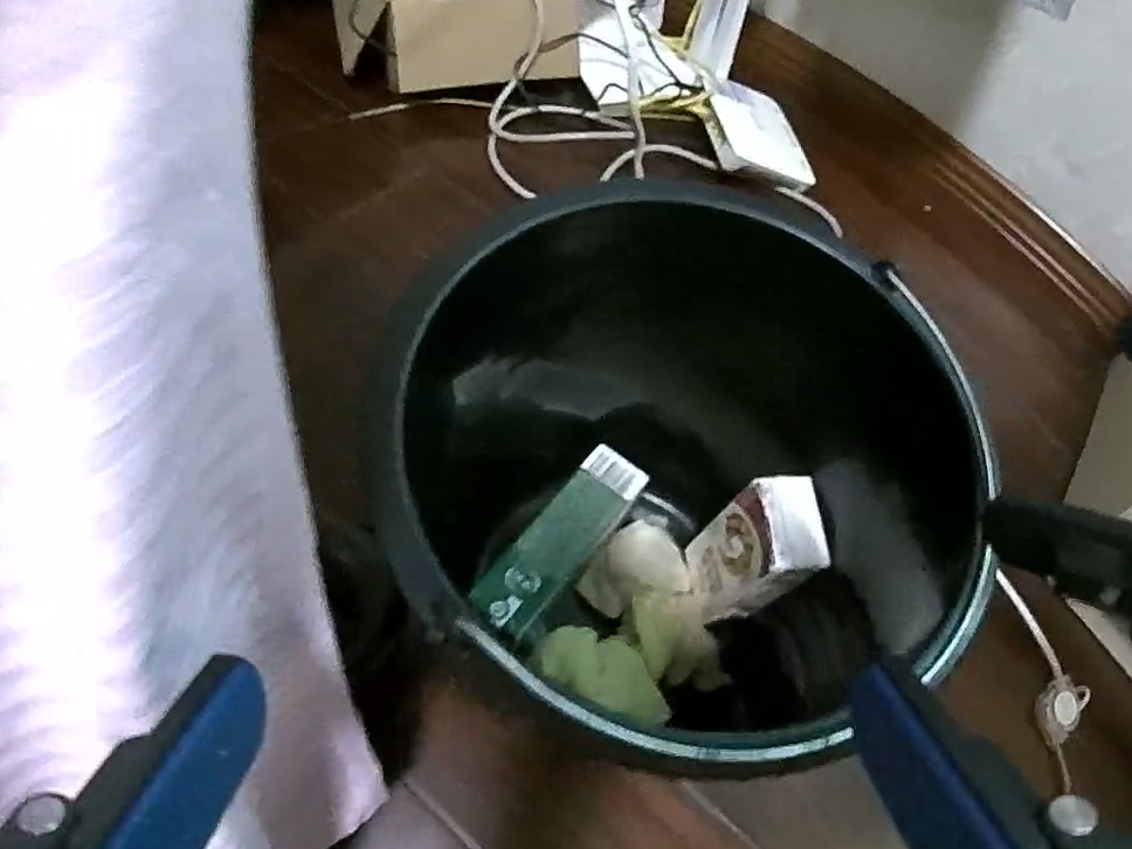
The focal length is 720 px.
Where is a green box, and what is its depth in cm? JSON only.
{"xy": [558, 536], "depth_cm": 41.9}
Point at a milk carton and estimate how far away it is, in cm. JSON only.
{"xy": [758, 539], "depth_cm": 36.5}
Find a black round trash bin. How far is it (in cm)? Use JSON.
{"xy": [956, 600], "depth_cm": 22.1}
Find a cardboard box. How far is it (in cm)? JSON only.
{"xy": [455, 2], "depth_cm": 59.7}
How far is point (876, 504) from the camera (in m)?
0.329
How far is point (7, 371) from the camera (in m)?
0.070
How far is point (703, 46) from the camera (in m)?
0.678
